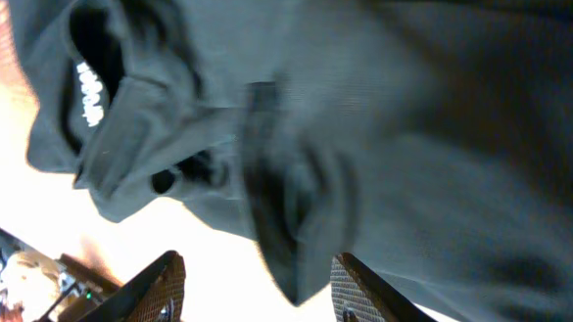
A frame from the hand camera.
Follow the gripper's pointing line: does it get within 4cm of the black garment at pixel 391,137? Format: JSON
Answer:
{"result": false}
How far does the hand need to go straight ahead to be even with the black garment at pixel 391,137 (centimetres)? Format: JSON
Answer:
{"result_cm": 4.1}
